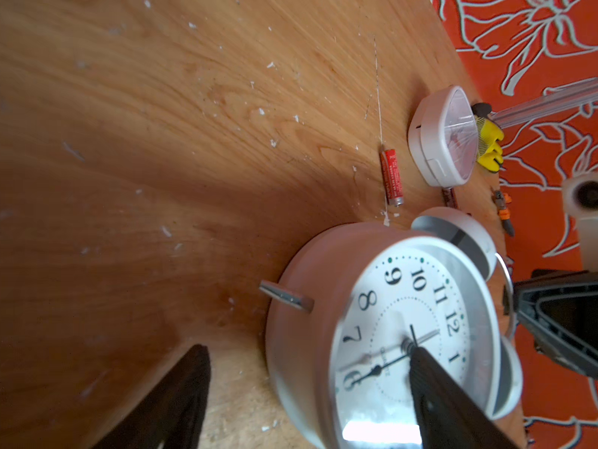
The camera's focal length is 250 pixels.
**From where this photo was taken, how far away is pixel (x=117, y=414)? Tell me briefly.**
Roughly 9.4 centimeters from the viewpoint.

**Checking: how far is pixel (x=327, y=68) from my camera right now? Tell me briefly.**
19.1 centimeters from the camera.

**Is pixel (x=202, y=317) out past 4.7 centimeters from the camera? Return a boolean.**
True

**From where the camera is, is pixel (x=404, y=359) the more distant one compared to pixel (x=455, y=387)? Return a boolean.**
True

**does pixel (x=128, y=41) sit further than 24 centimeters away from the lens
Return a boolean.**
False

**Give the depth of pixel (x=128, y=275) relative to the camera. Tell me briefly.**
10.0 centimeters from the camera.

